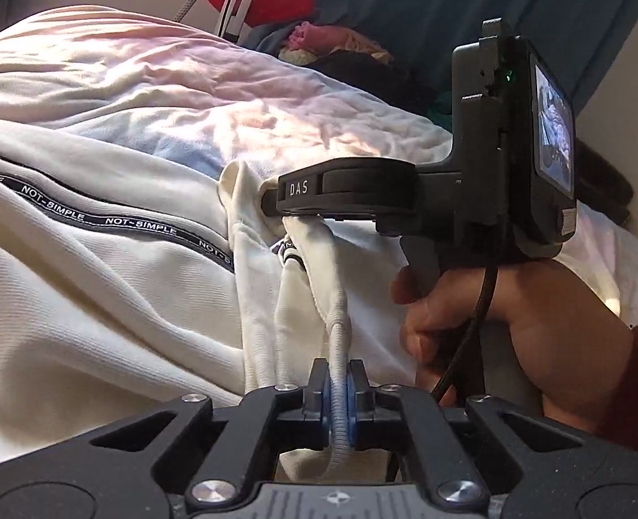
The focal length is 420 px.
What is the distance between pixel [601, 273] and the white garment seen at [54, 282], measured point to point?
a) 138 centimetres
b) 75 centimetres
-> b) 75 centimetres
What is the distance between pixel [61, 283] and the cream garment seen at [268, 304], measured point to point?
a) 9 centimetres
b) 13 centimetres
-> a) 9 centimetres
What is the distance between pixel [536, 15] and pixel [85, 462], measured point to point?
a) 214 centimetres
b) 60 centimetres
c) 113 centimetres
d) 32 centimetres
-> a) 214 centimetres
